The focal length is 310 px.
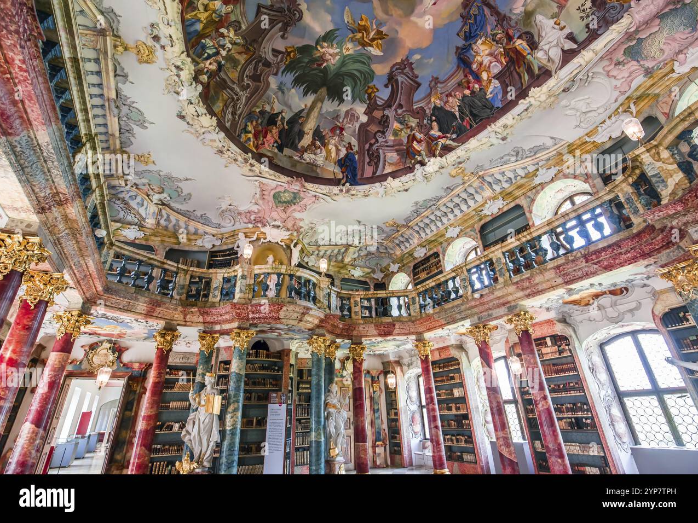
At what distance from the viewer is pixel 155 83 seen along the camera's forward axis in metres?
8.29

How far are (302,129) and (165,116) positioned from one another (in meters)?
4.90

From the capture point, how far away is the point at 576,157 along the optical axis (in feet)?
34.8

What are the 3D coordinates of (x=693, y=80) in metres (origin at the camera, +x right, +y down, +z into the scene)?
(8.65, -4.55, 7.92)

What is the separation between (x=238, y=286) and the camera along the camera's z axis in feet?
38.1

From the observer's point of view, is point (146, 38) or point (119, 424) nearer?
point (146, 38)

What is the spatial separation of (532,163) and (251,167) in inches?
396

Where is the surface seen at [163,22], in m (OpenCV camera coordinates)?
(-4.31, -5.56, 7.30)

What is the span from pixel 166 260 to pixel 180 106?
5597 millimetres

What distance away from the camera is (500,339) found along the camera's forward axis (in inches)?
540

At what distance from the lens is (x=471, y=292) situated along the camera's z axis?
464 inches

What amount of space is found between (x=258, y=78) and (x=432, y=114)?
6.37m

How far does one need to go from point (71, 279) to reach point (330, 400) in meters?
8.80

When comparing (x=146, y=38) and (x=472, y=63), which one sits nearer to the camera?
(x=146, y=38)

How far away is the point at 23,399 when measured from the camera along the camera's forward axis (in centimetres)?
1170

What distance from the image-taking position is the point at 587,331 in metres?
11.2

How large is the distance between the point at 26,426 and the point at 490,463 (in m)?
15.4

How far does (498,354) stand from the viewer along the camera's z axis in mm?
13853

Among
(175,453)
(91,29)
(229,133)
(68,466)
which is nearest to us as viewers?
(91,29)

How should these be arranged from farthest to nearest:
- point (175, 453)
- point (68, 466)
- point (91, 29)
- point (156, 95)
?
point (68, 466) → point (175, 453) → point (156, 95) → point (91, 29)

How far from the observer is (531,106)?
969 centimetres

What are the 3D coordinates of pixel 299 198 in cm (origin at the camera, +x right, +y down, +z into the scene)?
(-210, -263, 1317)

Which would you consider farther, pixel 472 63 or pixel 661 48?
pixel 472 63
